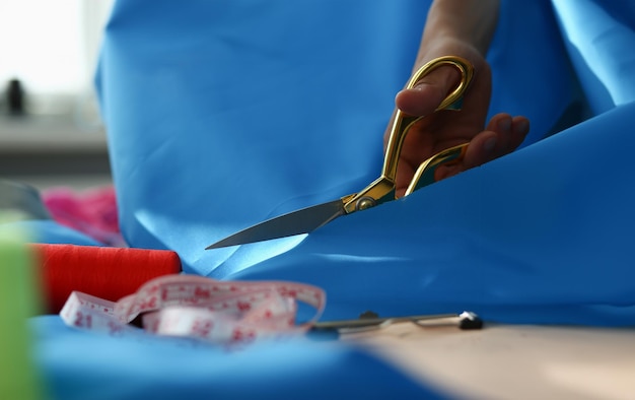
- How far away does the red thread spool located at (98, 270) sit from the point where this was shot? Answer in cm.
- The depth of the red thread spool located at (98, 270) is 70.8cm.
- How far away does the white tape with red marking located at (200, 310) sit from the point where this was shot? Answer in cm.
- The depth of the white tape with red marking located at (200, 310) is 63.9cm.
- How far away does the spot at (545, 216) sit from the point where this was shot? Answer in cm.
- The depth of the spot at (545, 216) is 72.5cm.
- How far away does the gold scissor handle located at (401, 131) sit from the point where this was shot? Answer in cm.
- The depth of the gold scissor handle located at (401, 131) is 80.4cm.
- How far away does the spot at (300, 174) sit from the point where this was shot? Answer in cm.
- The depth of the spot at (300, 174) is 88.7cm.
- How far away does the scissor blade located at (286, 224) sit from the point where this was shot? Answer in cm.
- The depth of the scissor blade located at (286, 224) is 73.7cm.
